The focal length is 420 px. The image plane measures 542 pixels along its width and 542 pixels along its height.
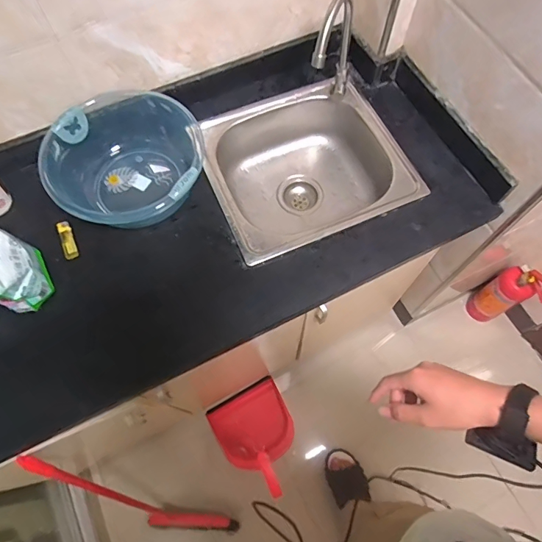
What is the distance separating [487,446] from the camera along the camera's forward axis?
18.74 inches

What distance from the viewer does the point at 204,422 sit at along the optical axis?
140.5cm

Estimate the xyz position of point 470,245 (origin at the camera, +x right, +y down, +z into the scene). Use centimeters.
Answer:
(48.1, -6.3, 99.5)

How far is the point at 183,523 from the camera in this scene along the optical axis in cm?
128.7

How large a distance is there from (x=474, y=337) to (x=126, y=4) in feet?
5.08

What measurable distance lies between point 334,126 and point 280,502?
44.68 inches

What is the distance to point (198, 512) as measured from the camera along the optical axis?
1.35 meters

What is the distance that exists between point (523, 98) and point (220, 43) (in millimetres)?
590

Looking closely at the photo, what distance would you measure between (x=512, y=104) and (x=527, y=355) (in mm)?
1161

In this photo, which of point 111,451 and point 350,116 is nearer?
point 350,116

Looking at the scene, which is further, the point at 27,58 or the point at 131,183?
the point at 131,183

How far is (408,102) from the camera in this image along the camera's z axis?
932mm

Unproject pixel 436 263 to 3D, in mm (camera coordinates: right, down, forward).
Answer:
(458, -21, 1143)

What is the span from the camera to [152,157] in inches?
34.54

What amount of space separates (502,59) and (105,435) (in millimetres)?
1458

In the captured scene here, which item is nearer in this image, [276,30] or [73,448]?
[276,30]

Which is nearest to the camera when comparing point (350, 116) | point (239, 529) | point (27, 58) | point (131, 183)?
point (27, 58)

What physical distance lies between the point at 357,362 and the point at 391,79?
1.01 meters

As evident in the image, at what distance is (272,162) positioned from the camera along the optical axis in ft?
3.42

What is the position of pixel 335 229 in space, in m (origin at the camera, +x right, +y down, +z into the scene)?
(0.128, -0.083, 0.820)

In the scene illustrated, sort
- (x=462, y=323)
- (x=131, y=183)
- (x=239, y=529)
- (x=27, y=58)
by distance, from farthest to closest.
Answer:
1. (x=462, y=323)
2. (x=239, y=529)
3. (x=131, y=183)
4. (x=27, y=58)

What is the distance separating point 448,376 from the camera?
48.4 cm

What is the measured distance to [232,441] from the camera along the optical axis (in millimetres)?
1404
